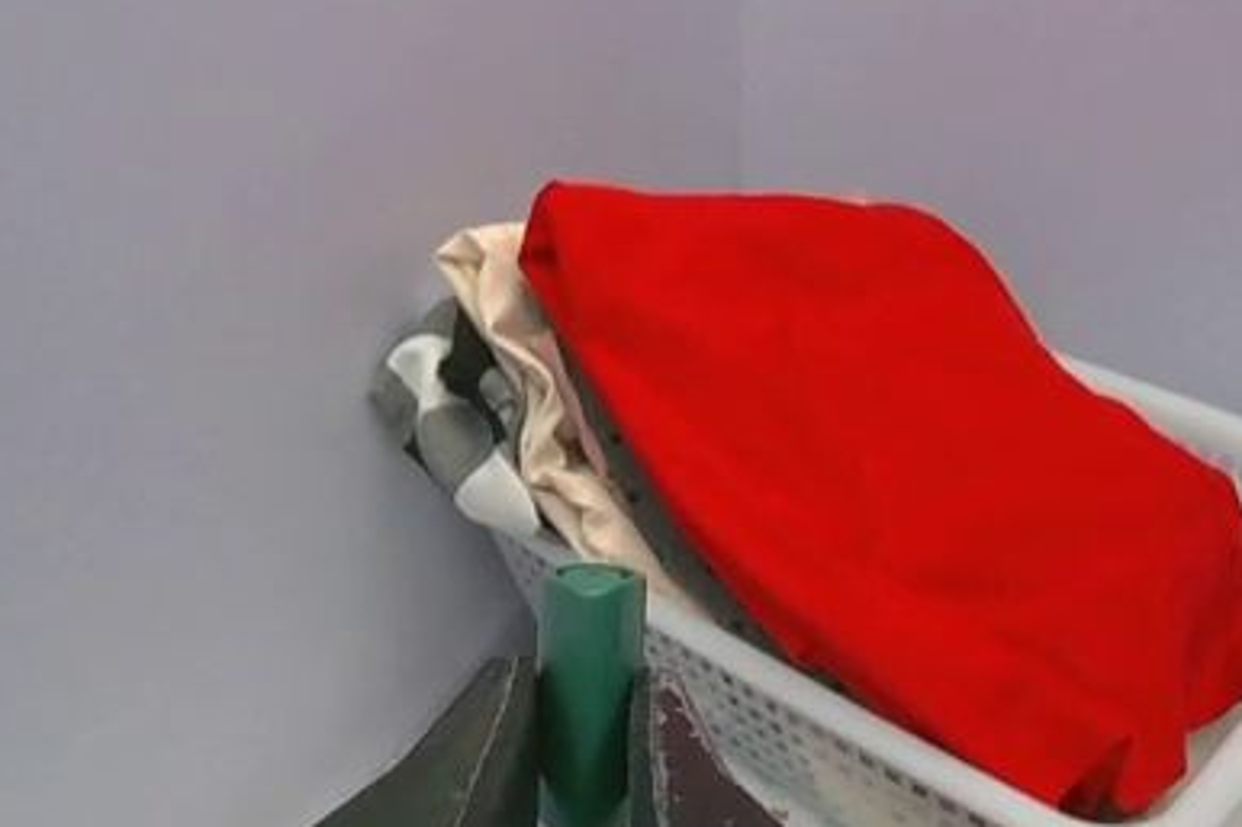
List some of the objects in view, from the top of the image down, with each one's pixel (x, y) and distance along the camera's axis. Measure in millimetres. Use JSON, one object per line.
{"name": "gray checkered cloth", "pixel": [442, 394], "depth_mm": 494}
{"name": "beige cloth", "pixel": [561, 464], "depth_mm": 479}

